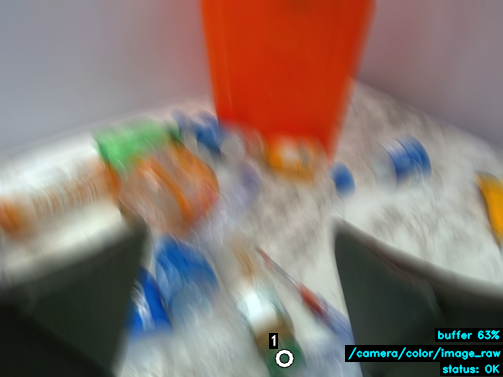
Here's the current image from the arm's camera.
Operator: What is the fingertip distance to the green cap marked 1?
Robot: 8.5 inches
